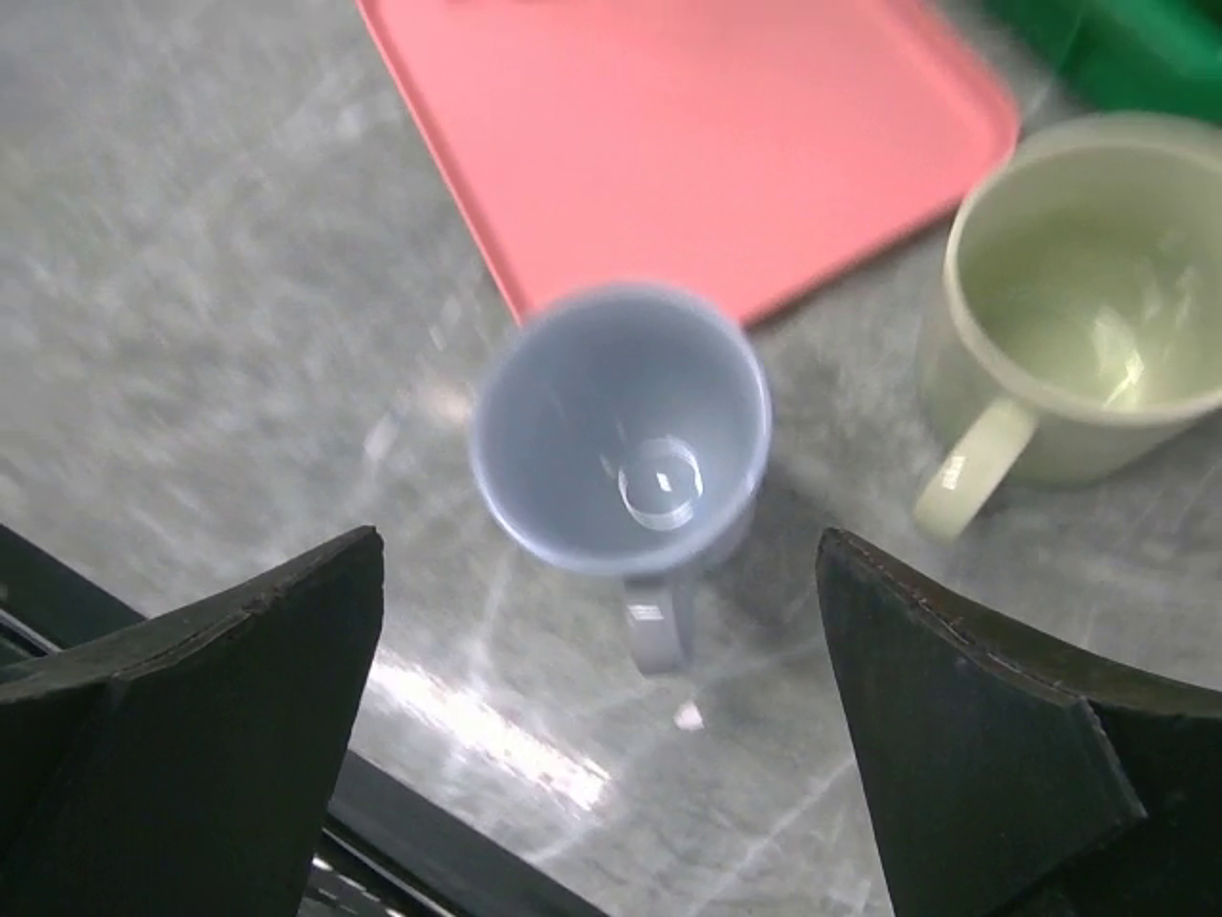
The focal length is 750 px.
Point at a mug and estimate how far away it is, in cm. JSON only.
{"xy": [621, 428], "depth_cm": 26.9}
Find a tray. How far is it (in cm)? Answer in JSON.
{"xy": [718, 148], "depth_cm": 33.7}
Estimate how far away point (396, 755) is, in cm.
29.4
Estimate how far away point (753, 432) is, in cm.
20.1
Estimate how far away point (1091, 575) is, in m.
0.257
